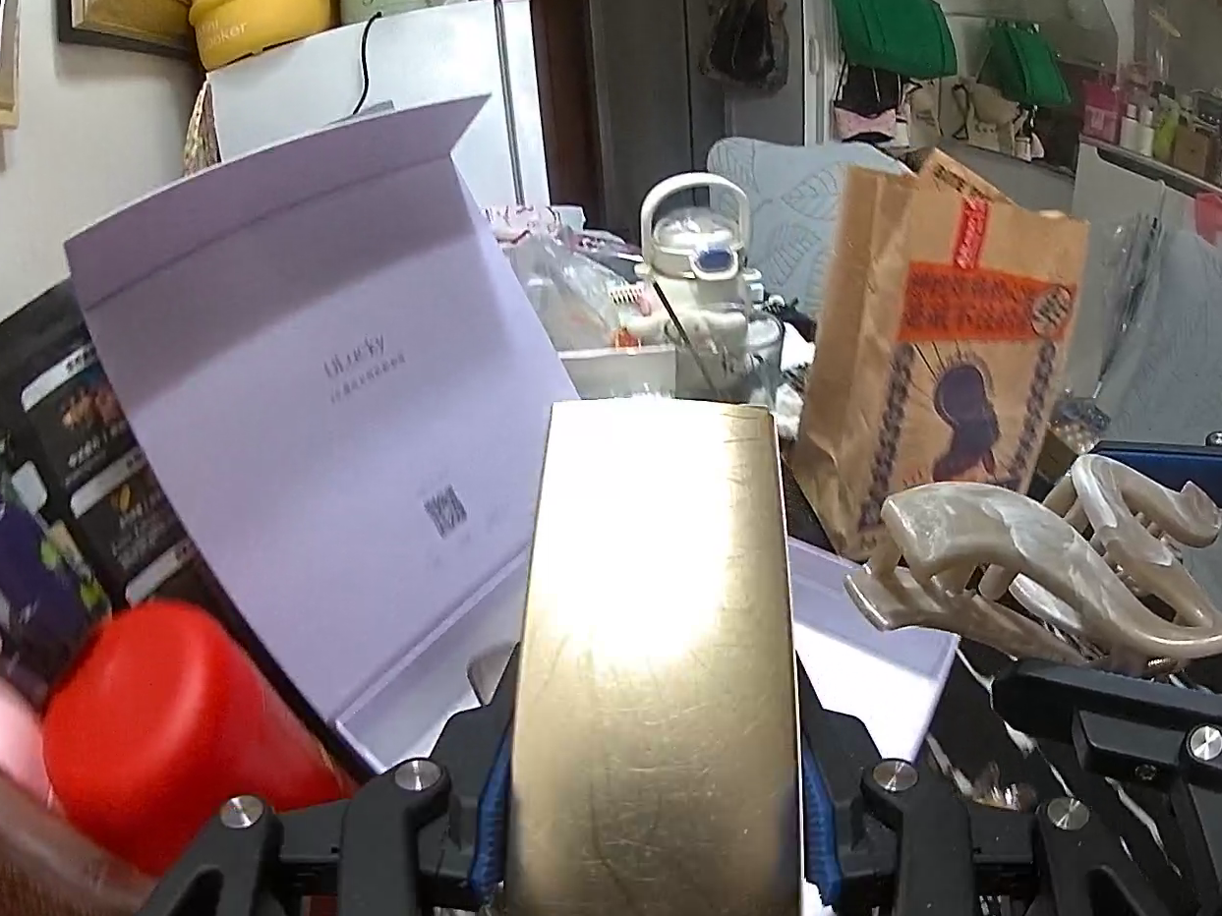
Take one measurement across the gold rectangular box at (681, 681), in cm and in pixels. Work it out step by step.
True size: about 4.3 cm
Edge pixels: (518, 679), (794, 683)
Size in the image = sqrt((794 - 518)^2 + (683 - 679)^2) = 276 px
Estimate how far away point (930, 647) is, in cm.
29.4
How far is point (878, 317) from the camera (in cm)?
28.4
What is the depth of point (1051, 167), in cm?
153.2
